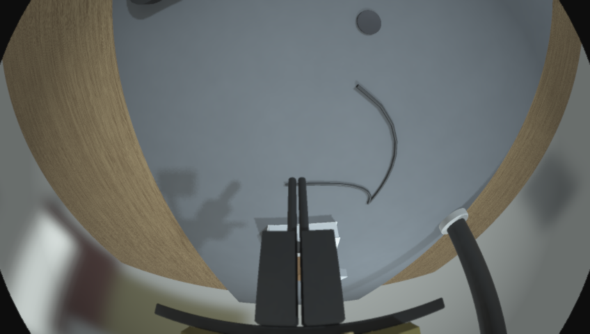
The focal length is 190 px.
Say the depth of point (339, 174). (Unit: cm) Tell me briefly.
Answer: 26.3 centimeters, roughly.
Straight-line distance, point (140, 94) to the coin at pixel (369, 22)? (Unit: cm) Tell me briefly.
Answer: 26.3 centimeters or so.
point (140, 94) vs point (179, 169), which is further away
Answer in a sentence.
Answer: I think point (179, 169).
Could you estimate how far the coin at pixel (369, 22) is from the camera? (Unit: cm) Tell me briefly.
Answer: Roughly 13.8 centimeters.
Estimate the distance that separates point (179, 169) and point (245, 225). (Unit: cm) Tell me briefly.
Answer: About 15.8 centimeters.
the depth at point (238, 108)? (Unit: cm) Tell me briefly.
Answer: Roughly 19.7 centimeters.
